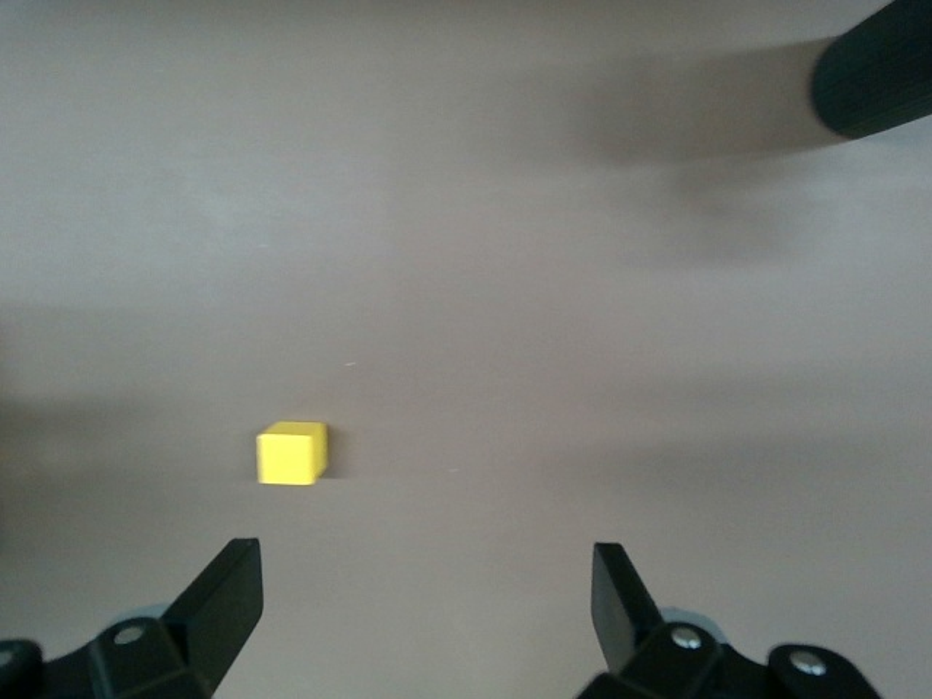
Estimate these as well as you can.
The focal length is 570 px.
**Question:** left or right for the block at column 291, row 453
Format: JSON
**Answer:** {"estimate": "left"}

**Question:** What's the forward offset of the block at column 291, row 453 from the fingertips along the tool axis (centimeters)? No need to be exact. Format: JSON
**Answer:** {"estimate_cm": 36}

